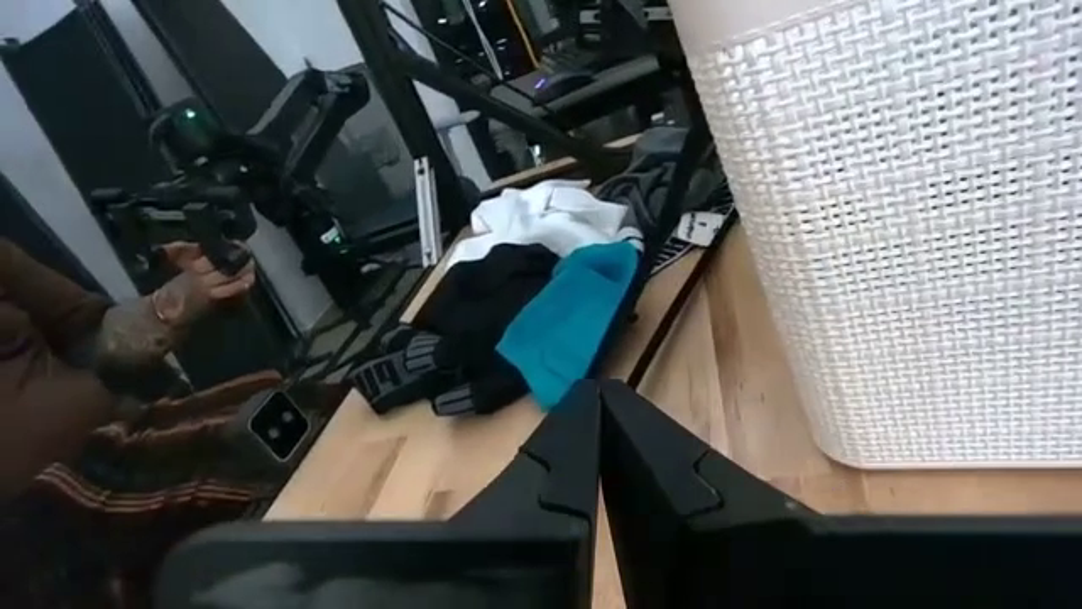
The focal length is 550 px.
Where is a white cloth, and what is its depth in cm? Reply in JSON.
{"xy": [550, 213], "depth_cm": 54.8}
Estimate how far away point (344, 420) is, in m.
0.46
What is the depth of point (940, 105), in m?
0.15
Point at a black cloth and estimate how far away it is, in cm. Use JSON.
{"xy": [452, 371], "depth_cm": 39.5}
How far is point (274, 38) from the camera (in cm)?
259.3
